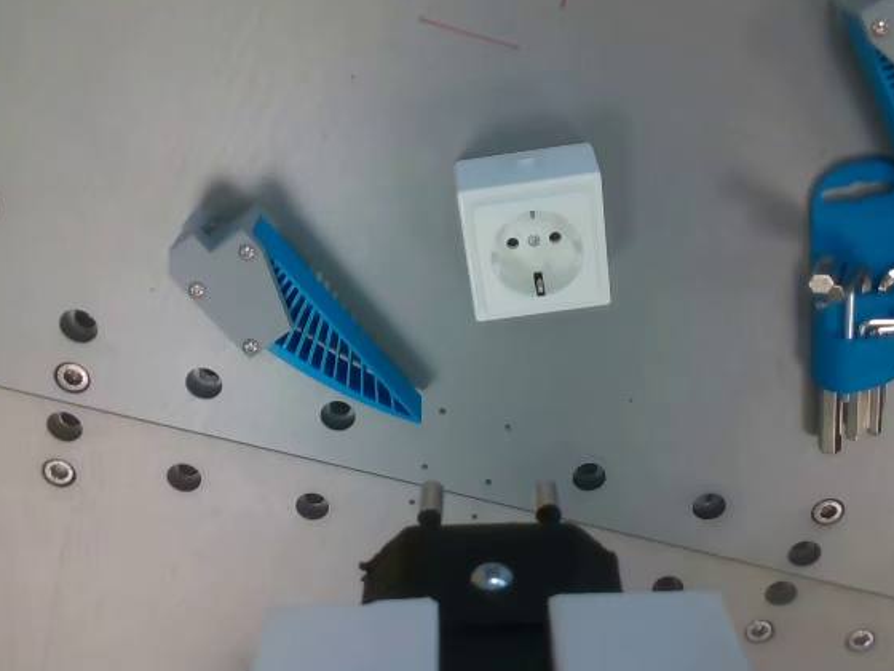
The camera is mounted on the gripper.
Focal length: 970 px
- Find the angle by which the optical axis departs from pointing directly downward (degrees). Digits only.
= 25
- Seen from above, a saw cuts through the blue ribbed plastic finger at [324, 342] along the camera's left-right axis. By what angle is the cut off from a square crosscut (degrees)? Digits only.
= 39
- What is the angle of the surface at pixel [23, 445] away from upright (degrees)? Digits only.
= 90
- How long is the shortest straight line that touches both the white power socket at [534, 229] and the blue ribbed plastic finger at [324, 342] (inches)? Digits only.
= 2.3
